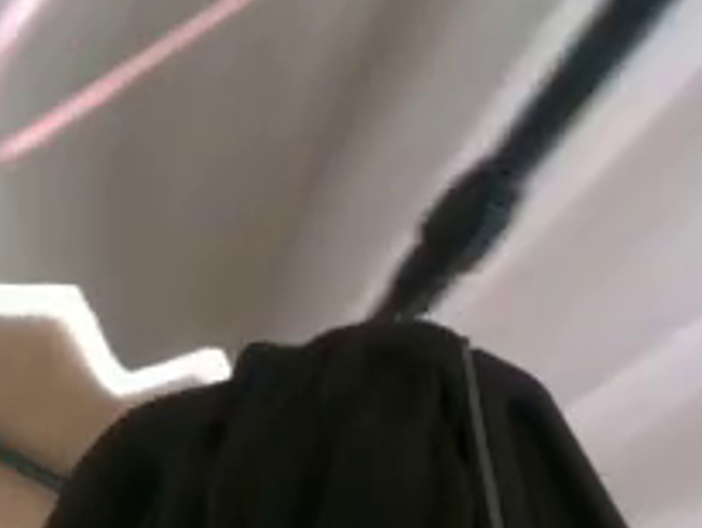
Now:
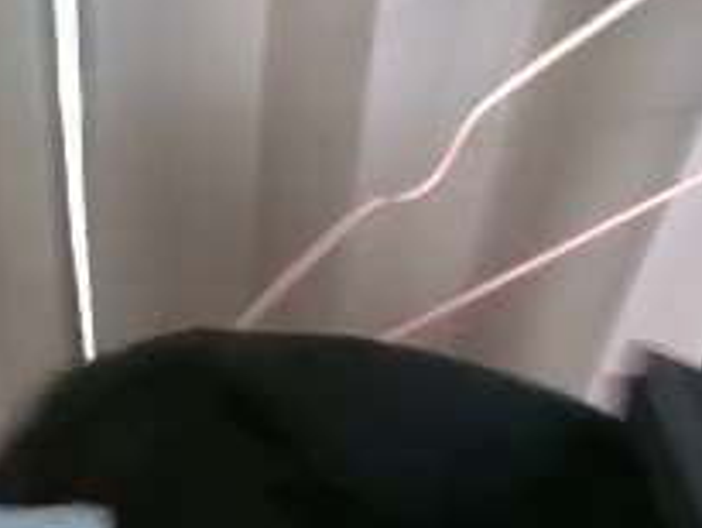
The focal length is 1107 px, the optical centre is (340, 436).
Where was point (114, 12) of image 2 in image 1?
out of view
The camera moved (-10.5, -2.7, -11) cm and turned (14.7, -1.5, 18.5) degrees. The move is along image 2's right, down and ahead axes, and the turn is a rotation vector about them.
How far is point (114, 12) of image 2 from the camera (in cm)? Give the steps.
Match in image 1: out of view, so can't triangulate
Depth ≈ 66.7 cm
